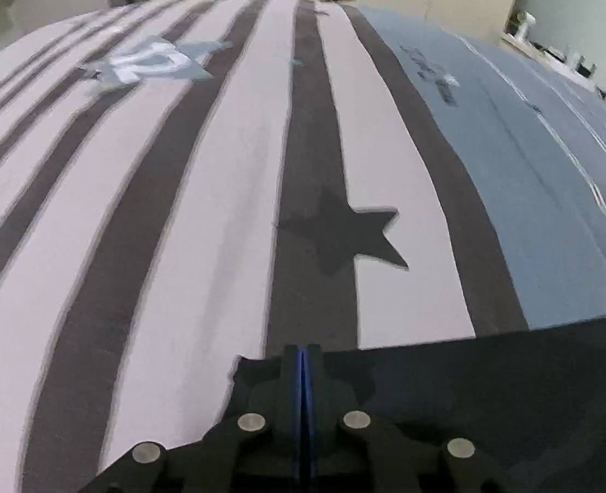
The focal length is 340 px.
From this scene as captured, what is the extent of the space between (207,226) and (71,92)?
29.4 centimetres

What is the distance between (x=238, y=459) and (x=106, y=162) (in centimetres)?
22.5

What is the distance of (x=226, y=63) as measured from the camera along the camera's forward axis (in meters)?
0.331

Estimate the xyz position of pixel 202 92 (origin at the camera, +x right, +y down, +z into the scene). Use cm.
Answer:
(-9.4, -14.6, 28.2)

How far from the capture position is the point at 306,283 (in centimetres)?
16.1

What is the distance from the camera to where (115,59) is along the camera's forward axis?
34.6 cm

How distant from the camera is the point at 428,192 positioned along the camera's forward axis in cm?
21.7

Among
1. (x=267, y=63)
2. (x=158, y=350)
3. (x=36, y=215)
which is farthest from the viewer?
(x=267, y=63)

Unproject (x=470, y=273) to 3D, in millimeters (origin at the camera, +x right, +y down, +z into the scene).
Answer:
(97, 14, 176)

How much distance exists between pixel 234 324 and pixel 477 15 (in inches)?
63.28

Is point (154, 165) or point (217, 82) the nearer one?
point (154, 165)

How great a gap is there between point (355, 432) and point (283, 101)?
0.271m

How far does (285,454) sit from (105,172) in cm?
21.7

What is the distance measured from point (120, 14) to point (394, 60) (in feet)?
2.054

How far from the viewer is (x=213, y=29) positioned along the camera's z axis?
1.400ft

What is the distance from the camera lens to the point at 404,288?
0.165 meters

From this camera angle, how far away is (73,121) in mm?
247

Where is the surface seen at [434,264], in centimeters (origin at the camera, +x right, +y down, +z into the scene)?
(7.4, 0.9, 17.8)

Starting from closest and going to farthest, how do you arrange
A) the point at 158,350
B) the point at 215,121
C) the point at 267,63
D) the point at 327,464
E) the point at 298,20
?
the point at 327,464
the point at 158,350
the point at 215,121
the point at 267,63
the point at 298,20

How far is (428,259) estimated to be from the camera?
179mm

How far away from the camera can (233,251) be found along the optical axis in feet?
0.555

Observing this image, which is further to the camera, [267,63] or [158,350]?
[267,63]

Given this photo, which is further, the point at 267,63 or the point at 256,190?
the point at 267,63
